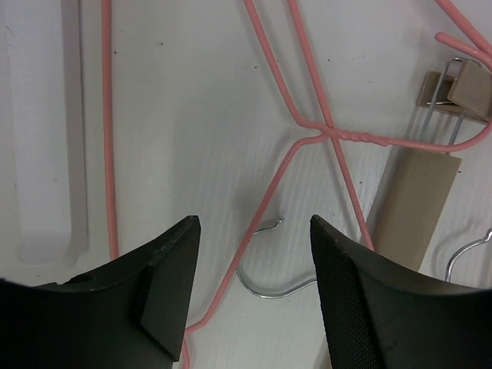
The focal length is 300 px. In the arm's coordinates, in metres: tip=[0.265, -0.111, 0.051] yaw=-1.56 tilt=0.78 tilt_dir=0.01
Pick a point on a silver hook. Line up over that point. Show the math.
Silver hook: pixel (448, 268)
Where the gripper would land: (252, 210)
Gap right in the picture ≈ 0.122 m
Gap up in the picture ≈ -0.037 m
Picture right, in the arm's axes = (cos(yaw), sin(yaw)) = (cos(-1.56), sin(-1.56)) = (0.011, -1.000)
Picture up, in the arm's axes = (-sin(yaw), cos(yaw)) = (1.000, 0.011)
Move = gap right × picture right + gap up × picture up = 0.122 × (0.011, -1.000) + (-0.037) × (1.000, 0.011) = (-0.036, -0.122) m
Target = tip + move = (0.265, -0.111) + (-0.036, -0.122) = (0.229, -0.233) m
Distance to move = √((-0.036)² + (-0.122)²) = 0.127 m
Lined up before the move (within 0.02 m)? 0.127 ≥ 0.02, so no
